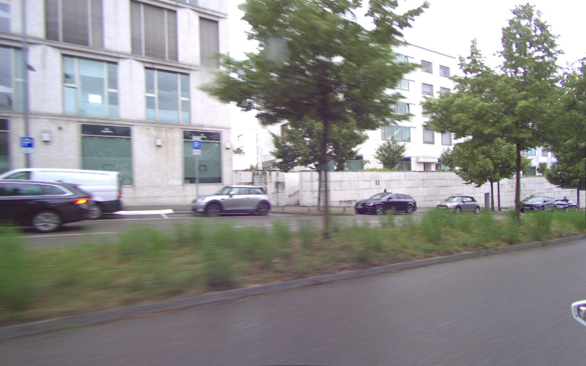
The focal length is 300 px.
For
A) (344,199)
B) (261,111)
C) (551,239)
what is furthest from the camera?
(344,199)

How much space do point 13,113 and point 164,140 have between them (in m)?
7.37

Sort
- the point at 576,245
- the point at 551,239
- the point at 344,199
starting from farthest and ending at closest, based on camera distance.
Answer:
1. the point at 344,199
2. the point at 551,239
3. the point at 576,245

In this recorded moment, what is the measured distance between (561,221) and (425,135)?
104ft

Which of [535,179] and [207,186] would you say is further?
[535,179]

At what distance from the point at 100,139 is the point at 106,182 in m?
7.93

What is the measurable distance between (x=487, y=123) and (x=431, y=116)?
9.33 ft

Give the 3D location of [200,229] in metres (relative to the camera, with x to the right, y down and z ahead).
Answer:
(-1.74, 0.78, 5.51)

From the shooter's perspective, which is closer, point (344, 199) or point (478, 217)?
point (478, 217)

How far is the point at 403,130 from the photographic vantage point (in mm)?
39037

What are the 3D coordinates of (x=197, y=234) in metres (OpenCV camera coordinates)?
(-1.95, 0.94, 5.99)

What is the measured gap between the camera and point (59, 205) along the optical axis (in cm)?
868

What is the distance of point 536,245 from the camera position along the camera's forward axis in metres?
8.49

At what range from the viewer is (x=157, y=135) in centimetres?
1928

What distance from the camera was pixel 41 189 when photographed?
28.5 ft

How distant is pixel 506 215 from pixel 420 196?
20516 mm

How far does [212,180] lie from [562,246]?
18.8m

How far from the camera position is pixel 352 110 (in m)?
6.45

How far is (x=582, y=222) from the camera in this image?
36.0 feet

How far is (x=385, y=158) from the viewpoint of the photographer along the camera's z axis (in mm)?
30635

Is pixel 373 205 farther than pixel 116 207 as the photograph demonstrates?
Yes

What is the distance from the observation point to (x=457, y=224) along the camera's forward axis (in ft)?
30.3

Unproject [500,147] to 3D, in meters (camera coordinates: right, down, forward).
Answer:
(18.00, -3.22, 26.37)
